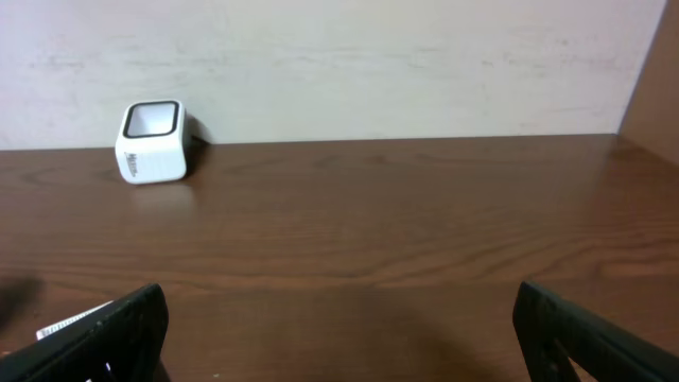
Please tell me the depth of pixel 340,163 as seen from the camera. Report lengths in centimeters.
About 52.3 centimeters
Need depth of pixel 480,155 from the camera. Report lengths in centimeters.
About 53.8 centimeters
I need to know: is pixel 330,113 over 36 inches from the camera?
No
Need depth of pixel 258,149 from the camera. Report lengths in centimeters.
About 57.4 centimeters
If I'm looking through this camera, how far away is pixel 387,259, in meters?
About 0.346 meters
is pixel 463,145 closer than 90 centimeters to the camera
Yes
